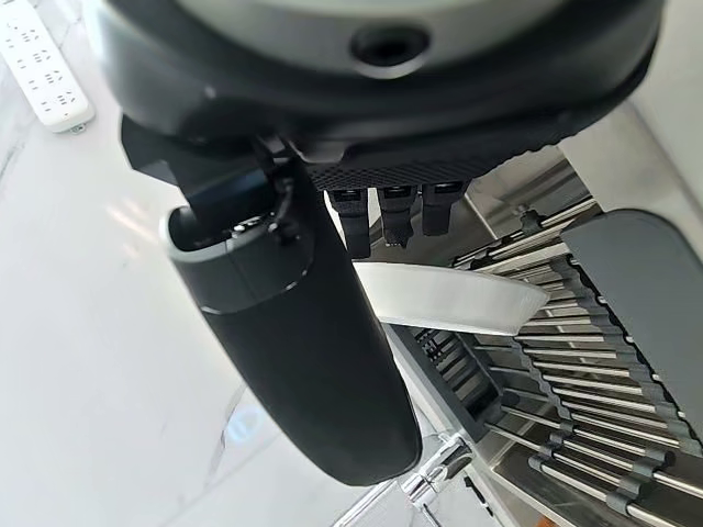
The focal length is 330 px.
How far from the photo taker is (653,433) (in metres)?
0.24

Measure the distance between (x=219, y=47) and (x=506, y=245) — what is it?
0.22m

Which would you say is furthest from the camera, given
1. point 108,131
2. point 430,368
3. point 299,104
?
point 108,131

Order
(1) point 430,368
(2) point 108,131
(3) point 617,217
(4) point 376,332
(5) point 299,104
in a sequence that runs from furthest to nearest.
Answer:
(2) point 108,131 → (1) point 430,368 → (3) point 617,217 → (4) point 376,332 → (5) point 299,104

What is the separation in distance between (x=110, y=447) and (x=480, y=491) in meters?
0.56

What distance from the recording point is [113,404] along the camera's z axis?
0.46 meters

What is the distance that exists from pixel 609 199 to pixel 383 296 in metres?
0.12

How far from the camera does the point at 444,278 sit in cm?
19.4

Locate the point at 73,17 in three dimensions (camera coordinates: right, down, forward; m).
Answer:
(-0.458, -0.425, 0.536)

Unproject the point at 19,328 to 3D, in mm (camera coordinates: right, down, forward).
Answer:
(-454, 75, 450)

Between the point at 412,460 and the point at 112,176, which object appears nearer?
the point at 412,460

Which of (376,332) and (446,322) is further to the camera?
(446,322)

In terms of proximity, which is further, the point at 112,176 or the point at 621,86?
the point at 112,176

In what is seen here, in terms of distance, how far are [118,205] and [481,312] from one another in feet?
1.78

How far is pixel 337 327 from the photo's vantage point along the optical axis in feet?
0.22

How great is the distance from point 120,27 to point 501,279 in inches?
7.87

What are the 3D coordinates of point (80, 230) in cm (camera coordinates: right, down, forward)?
(-39.7, -6.5, 48.8)

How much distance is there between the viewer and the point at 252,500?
19.14 inches

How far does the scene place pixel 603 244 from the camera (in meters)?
0.11

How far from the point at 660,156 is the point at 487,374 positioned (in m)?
0.36

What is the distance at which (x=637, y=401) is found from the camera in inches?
9.76

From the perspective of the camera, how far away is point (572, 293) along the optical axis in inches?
8.95

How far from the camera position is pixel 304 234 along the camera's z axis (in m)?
0.06
